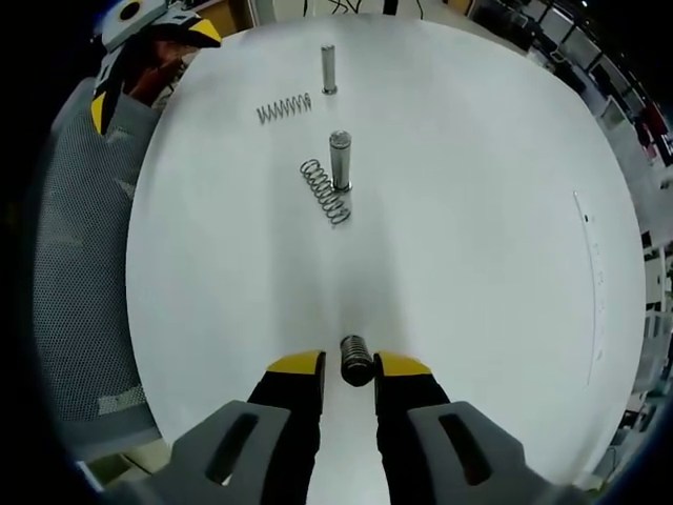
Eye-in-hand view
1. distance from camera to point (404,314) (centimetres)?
Somewhere near 14.9 centimetres.
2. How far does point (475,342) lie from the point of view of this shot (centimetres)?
It's about 14.5 centimetres away.
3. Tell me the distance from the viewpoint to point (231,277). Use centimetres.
It's roughly 15.1 centimetres from the lens.
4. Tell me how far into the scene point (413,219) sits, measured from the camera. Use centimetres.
Approximately 16.1 centimetres.
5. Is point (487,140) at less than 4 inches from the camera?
No.
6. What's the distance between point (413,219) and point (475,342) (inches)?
My estimate is 4.3 inches.
